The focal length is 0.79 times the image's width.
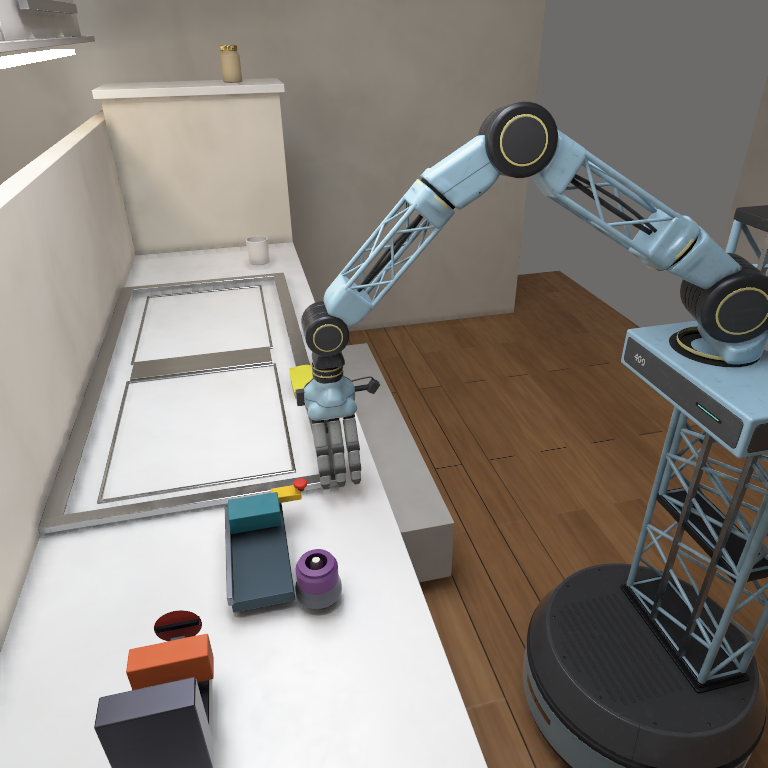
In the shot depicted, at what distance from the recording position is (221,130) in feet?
7.915

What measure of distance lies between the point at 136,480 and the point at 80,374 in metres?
0.423

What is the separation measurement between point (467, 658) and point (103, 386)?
1.368 m

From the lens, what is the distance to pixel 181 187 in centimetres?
248.1

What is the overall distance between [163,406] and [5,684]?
753 millimetres

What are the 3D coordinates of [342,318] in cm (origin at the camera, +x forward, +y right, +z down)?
(108.9, -7.4, -11.7)

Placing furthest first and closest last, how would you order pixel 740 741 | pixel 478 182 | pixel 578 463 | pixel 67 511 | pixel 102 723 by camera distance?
pixel 578 463 > pixel 740 741 > pixel 67 511 > pixel 478 182 > pixel 102 723

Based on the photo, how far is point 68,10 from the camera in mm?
2057

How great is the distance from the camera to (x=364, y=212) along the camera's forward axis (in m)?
3.663

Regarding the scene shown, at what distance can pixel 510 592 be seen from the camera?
2168mm

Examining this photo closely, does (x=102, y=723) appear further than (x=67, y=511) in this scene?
No

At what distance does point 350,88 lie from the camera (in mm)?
3311

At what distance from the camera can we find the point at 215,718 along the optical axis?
2.766 ft

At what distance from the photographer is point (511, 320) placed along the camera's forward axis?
4.148 meters

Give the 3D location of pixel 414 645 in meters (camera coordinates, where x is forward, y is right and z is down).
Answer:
(0.938, 0.047, 0.401)

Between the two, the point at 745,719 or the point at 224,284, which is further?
the point at 224,284

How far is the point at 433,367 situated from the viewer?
359.5 cm

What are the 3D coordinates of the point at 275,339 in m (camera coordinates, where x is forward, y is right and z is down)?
(1.861, -0.330, -0.136)

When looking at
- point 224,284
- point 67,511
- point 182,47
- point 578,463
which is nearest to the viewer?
point 67,511

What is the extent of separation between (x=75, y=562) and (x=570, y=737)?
1.270m

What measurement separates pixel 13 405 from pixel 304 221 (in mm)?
2697

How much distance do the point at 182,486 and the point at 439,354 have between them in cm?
260.9

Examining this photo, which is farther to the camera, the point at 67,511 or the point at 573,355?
the point at 573,355
